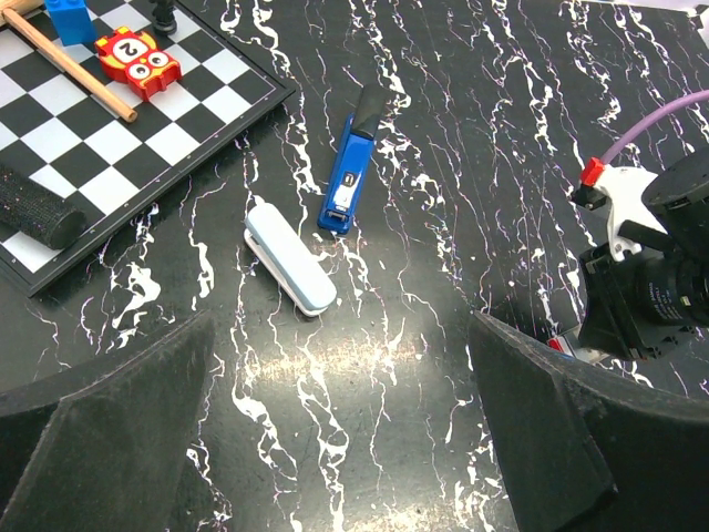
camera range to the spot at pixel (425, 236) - 457 millimeters
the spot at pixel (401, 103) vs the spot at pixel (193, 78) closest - The spot at pixel (193, 78)
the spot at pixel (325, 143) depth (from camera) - 471 millimeters
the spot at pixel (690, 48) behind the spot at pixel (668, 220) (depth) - 428 millimeters
